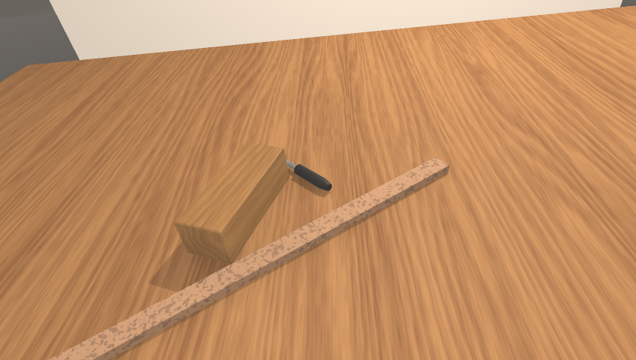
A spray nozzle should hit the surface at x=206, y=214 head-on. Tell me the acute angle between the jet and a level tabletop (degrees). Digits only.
90
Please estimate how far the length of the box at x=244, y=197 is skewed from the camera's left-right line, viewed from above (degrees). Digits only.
69
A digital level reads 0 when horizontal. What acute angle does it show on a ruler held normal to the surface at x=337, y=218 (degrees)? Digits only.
90
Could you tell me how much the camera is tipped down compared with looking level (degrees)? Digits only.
39
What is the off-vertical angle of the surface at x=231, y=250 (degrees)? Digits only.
0
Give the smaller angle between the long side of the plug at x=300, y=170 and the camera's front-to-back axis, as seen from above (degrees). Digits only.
39
